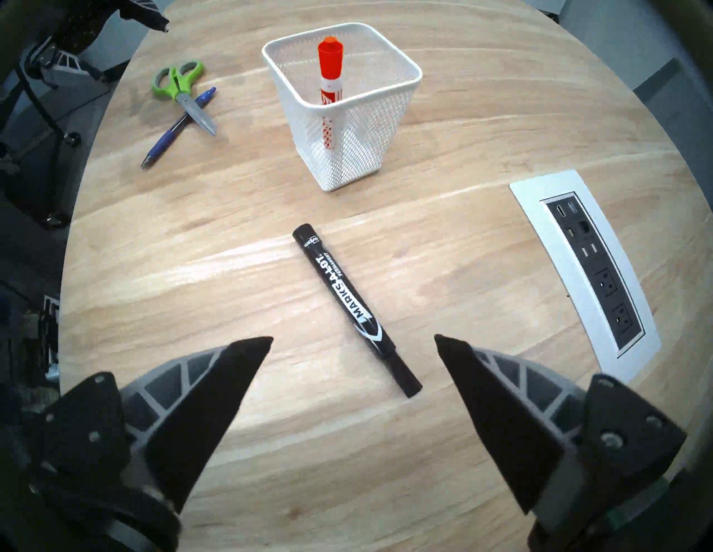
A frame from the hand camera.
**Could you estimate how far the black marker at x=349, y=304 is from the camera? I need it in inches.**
Approximately 8.4 in.

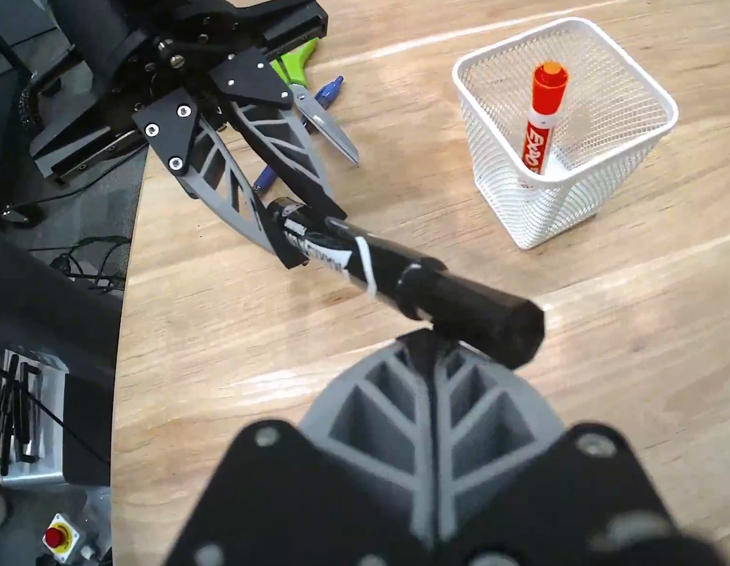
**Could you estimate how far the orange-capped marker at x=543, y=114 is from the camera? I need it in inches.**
Approximately 9.4 in.

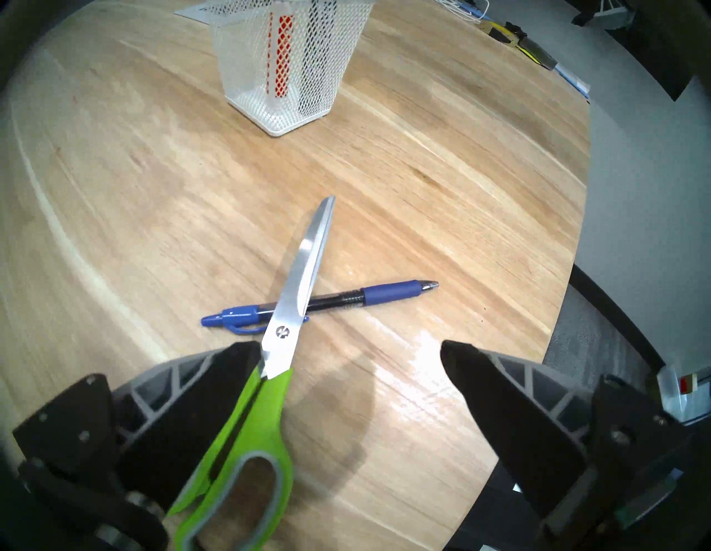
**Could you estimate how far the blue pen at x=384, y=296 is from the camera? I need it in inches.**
Approximately 6.3 in.

